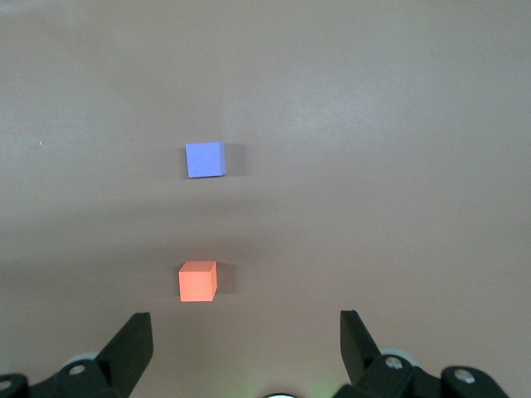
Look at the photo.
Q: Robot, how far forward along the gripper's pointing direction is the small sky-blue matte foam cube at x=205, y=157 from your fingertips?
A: About 0.422 meters, forward only.
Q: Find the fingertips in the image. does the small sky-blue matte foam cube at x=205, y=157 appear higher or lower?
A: The small sky-blue matte foam cube at x=205, y=157 is higher in the image.
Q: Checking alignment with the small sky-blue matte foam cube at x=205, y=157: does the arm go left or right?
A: Left, I think.
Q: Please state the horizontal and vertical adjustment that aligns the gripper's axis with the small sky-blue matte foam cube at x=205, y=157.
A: The gripper should go 0.096 meters to the left and 0.089 meters up.
